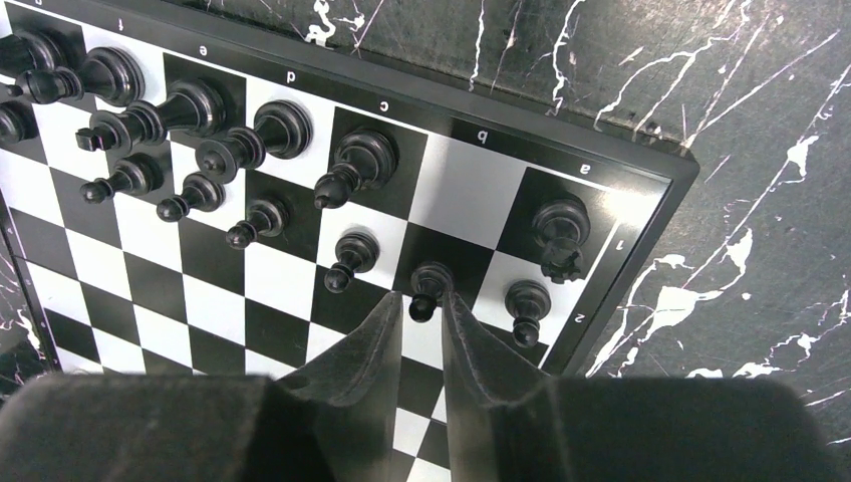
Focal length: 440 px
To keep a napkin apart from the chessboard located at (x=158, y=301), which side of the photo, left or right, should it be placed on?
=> right
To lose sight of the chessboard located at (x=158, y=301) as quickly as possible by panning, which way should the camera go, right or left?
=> right
